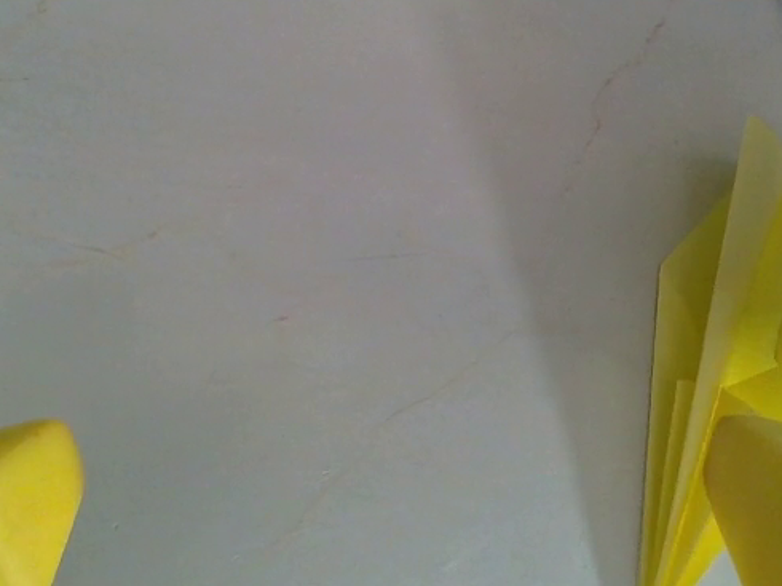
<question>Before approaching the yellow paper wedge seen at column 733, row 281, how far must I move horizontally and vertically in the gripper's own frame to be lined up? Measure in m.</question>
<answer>0.137m to the right, then 0.058m down</answer>
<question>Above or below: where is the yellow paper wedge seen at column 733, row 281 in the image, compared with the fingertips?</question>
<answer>above</answer>
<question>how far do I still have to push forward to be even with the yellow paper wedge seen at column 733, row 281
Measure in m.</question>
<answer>0.144m</answer>
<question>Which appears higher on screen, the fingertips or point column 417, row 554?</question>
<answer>the fingertips</answer>
